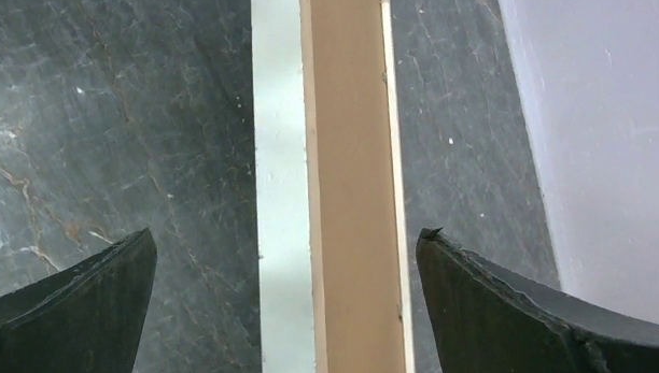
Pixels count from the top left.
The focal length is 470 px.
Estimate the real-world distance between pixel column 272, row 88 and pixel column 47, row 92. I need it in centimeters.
25
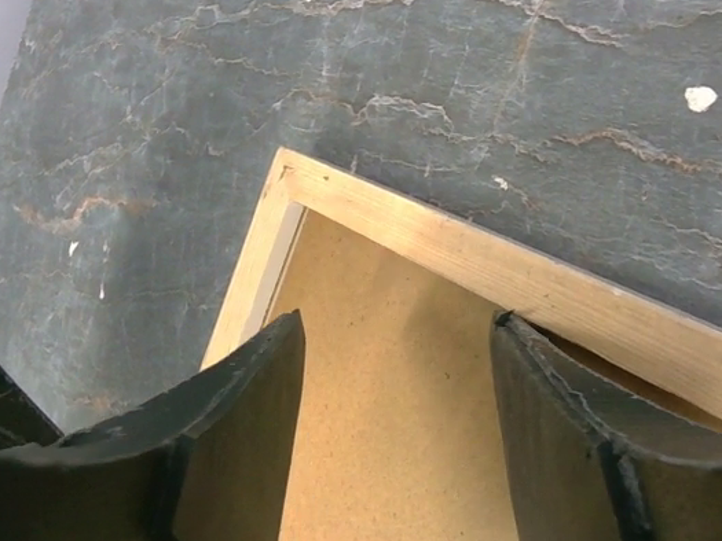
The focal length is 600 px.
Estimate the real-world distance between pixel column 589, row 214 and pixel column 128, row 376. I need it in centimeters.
23
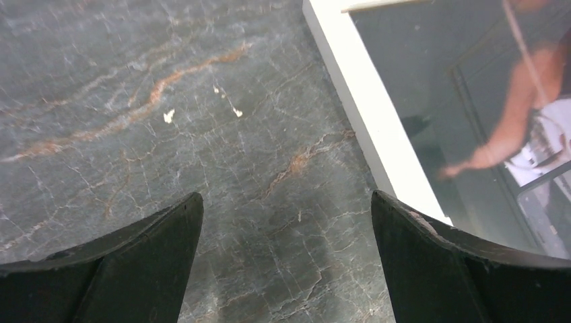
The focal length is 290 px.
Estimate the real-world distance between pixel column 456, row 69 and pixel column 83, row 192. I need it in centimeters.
30
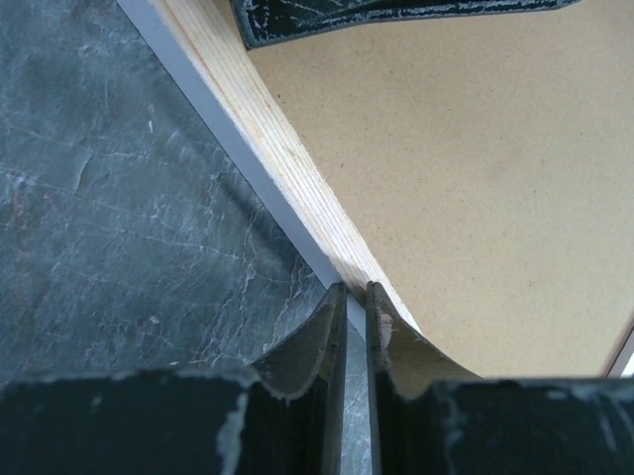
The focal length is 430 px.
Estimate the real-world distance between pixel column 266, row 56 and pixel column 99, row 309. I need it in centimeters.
9
